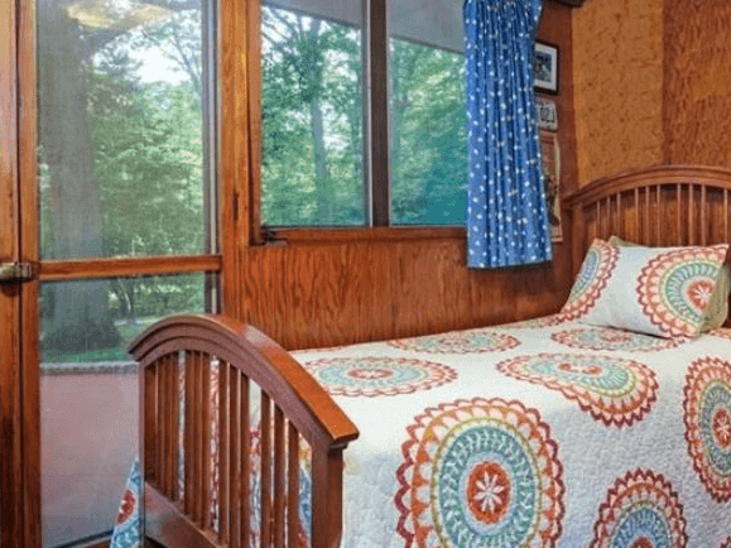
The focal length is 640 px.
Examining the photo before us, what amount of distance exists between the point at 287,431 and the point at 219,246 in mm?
982

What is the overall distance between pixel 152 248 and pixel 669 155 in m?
2.27

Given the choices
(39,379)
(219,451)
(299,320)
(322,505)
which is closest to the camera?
(322,505)

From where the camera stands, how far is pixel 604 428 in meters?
1.68

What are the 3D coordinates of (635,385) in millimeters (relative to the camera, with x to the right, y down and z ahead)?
(801, 332, 1806)

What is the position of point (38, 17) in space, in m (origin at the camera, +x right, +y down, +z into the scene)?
(-0.92, -0.75, 1.99)

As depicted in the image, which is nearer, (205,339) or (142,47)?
(205,339)

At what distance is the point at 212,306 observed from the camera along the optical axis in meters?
2.32

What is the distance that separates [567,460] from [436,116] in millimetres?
1690

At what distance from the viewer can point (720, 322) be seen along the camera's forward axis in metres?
2.42

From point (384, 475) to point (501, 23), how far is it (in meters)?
2.20

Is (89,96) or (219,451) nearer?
(219,451)

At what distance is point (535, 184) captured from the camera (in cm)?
291

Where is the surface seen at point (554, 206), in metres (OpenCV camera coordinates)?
(0.99, -0.35, 3.17)

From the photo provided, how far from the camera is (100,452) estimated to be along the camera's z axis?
220 cm

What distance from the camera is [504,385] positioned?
1.71m

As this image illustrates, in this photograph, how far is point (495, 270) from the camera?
2.98 m

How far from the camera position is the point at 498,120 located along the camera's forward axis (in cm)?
276

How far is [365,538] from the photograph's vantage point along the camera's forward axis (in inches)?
51.5

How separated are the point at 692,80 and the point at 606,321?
48.2 inches

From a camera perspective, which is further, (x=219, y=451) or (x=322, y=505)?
(x=219, y=451)

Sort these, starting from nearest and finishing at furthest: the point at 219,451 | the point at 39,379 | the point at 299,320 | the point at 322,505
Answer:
the point at 322,505 → the point at 219,451 → the point at 39,379 → the point at 299,320

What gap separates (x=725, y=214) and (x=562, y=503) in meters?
1.67
